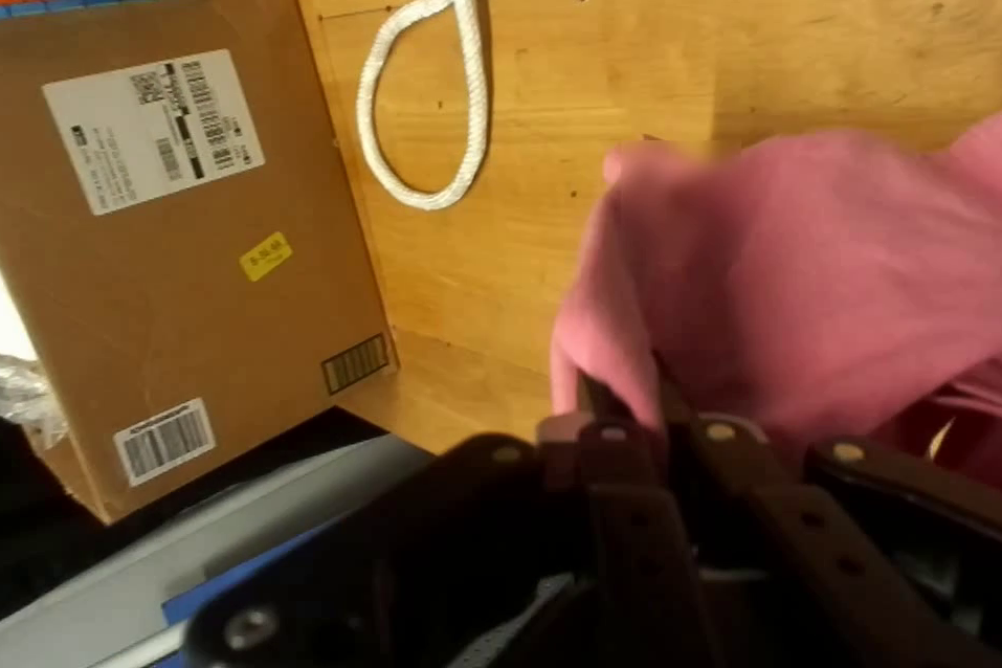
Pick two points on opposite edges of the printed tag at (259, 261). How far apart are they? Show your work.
Physical size ≈ 4.8 cm
Endpoints: (244, 272), (287, 242)
Apparent size = √((287 - 244)² + (272 - 242)²) = 52 px
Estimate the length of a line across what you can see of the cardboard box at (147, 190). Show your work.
Physical size ≈ 38.8 cm
Endpoints: (68, 13), (261, 442)
Apparent size = √((261 - 68)² + (442 - 13)²) = 470 px
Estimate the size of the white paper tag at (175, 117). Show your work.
Physical size ≈ 14.9 cm
Endpoints: (67, 151), (243, 97)
Apparent size = √((243 - 67)² + (151 - 97)²) = 184 px
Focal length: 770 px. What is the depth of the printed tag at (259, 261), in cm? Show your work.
Depth = focal length · physical size / apparent size = 770 · 4.8 / 52 = 71.1 cm
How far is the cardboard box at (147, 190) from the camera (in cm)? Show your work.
Depth = focal length · physical size / apparent size = 770 · 38.8 / 470 = 63.6 cm
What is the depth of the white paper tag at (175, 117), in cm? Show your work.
Depth = focal length · physical size / apparent size = 770 · 14.9 / 184 = 62.4 cm
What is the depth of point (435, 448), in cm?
83.0
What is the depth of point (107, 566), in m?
1.095
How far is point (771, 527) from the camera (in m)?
0.096
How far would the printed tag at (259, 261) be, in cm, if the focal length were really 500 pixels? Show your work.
Depth = focal length · physical size / apparent size = 500 · 4.8 / 52 = 46.2 cm
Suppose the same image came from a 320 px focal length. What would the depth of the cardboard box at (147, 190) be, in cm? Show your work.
Depth = focal length · physical size / apparent size = 320 · 38.8 / 470 = 26.4 cm
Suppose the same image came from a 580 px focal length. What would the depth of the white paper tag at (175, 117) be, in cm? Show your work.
Depth = focal length · physical size / apparent size = 580 · 14.9 / 184 = 47.0 cm
